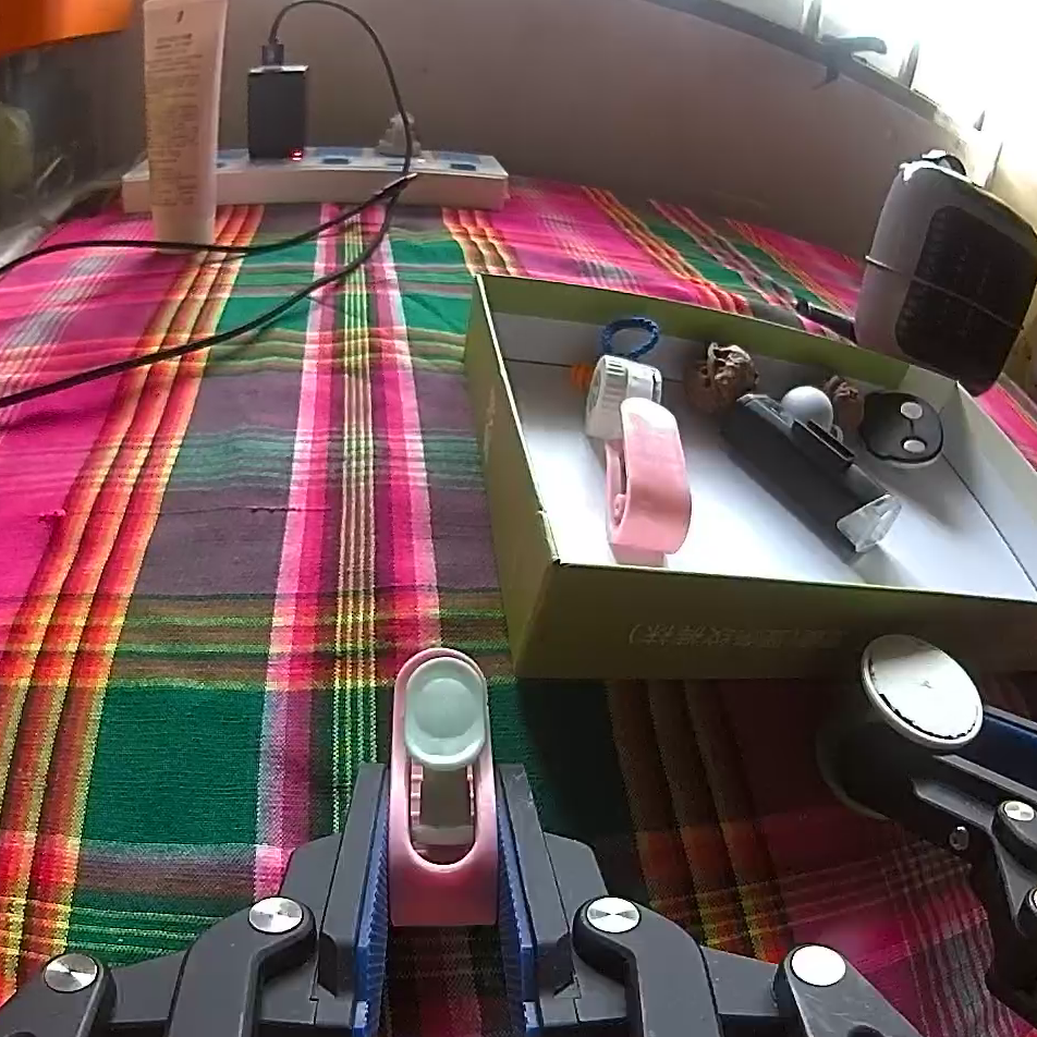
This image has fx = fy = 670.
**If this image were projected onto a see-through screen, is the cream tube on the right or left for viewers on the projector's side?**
left

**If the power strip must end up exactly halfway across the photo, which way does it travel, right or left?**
right

